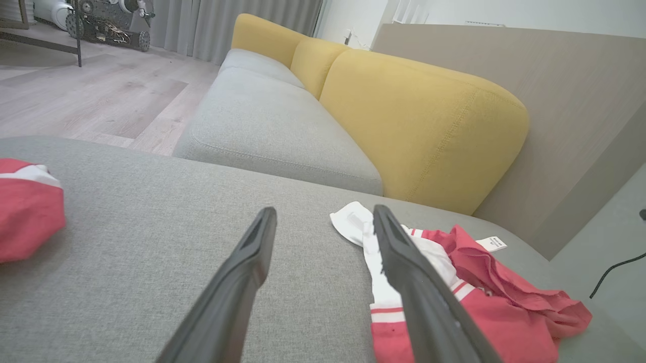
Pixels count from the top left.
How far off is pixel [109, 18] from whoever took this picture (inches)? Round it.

It's about 88 inches away.

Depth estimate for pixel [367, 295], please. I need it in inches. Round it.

Estimated at 10 inches.

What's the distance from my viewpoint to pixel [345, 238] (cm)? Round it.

It's 33 centimetres away.

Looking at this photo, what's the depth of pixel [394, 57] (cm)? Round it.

100 centimetres from the camera.

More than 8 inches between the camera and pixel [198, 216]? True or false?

True

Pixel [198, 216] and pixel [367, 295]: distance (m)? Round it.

Looks like 0.21 metres.

